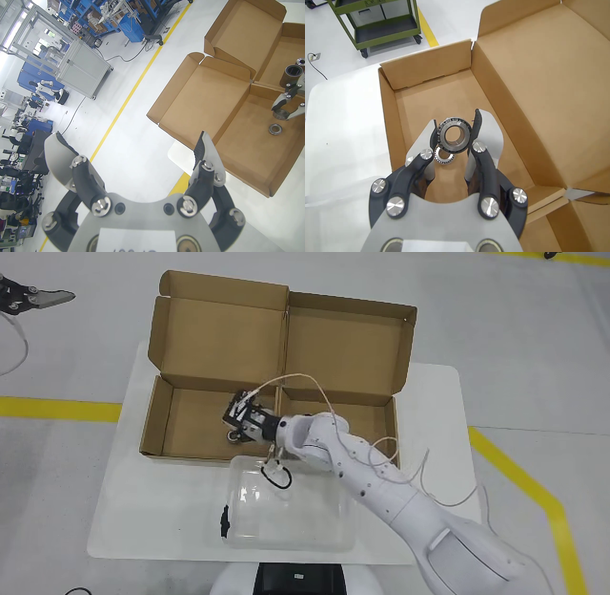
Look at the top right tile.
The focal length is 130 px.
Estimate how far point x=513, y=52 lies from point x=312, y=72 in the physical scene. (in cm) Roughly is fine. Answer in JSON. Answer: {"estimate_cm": 182}
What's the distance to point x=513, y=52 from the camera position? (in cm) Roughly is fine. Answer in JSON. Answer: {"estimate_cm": 23}
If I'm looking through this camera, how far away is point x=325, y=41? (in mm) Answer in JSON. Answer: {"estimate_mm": 1235}
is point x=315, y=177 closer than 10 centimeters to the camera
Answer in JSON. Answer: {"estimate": false}
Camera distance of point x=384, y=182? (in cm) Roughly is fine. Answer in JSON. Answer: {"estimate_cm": 7}
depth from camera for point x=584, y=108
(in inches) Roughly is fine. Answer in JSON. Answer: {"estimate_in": 7}
